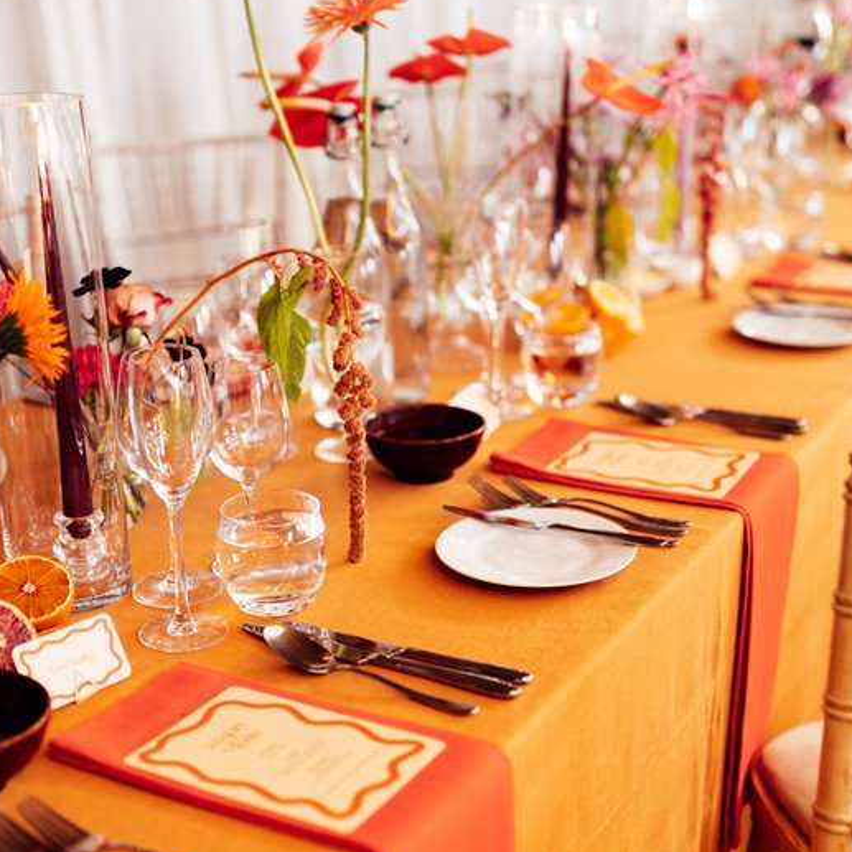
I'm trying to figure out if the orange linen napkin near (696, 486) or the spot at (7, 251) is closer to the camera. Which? the spot at (7, 251)
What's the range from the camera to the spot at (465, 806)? 1.27 meters
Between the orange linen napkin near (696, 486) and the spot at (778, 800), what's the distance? 0.27 meters
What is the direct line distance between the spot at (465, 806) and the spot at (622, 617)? 0.26 meters
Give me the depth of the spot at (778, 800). 1.71 meters
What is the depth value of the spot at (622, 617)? 1.48 meters
